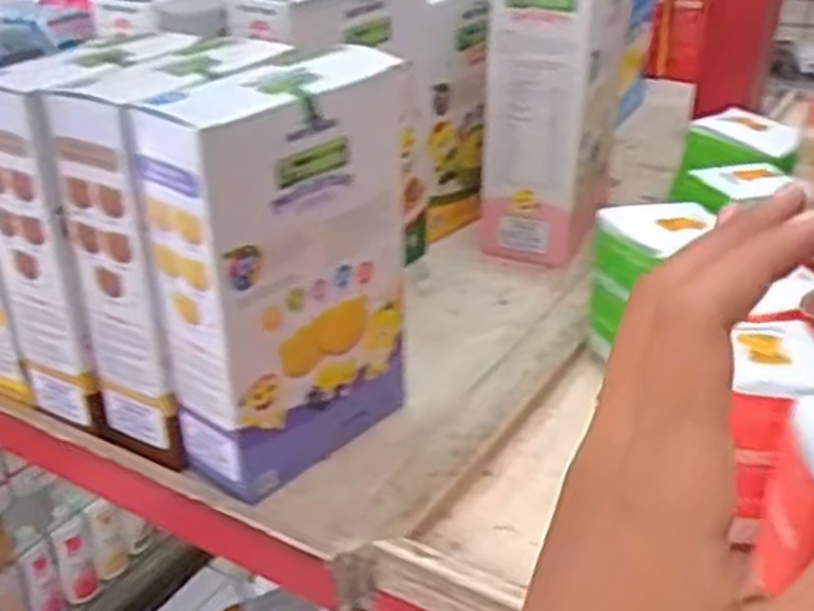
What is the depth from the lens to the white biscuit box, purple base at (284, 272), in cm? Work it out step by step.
Edges: (255, 67), (312, 467)
Actual size across the view ≈ 16.2 cm
Size in the image = √((312 - 255)² + (467 - 67)²) = 404 px
Focal length ≈ 910 px
Distance = focal length · actual size / size in the image = 910 · 16.2 / 404 = 36.5 cm
